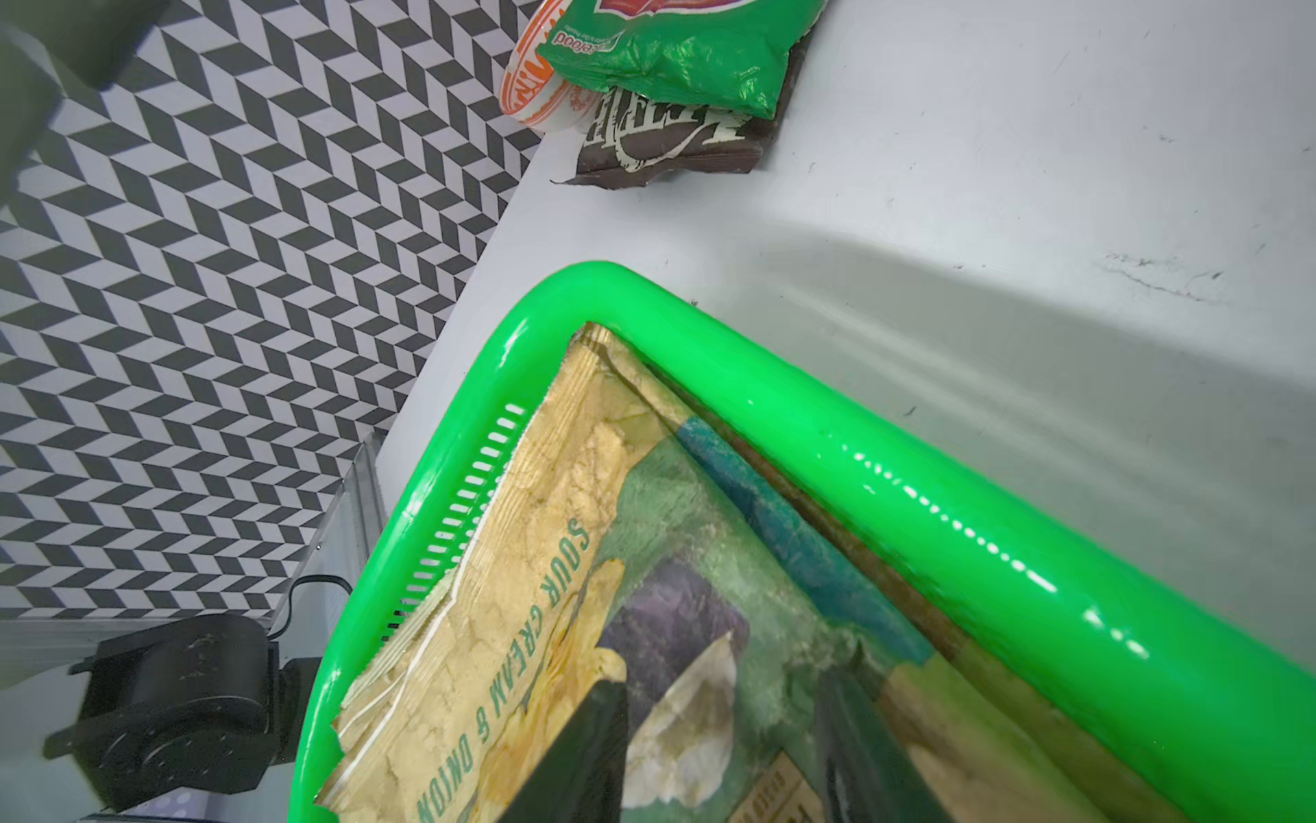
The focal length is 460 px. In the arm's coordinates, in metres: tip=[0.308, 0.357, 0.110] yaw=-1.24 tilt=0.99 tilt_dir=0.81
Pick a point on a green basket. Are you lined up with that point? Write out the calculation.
Green basket: at (1186, 695)
Where the gripper would land if it went straight down: (710, 687)
Error right in the image ≈ 0.076 m
Error up in the image ≈ 0.005 m
Image right, in the arm's axes = (cos(yaw), sin(yaw)) = (cos(-1.24), sin(-1.24)) = (0.325, -0.946)
Image up, in the arm's axes = (-sin(yaw), cos(yaw)) = (0.946, 0.325)
Move = error right · image right + error up · image up = 0.076 · (0.325, -0.946) + 0.005 · (0.946, 0.325) = (0.029, -0.070) m
New position = tip + move = (0.308, 0.357) + (0.029, -0.070) = (0.337, 0.287) m
Length of the move = √(0.029² + (-0.070)²) = 0.076 m
Lined up (within 0.02 m)? 0.076 ≥ 0.02, so no
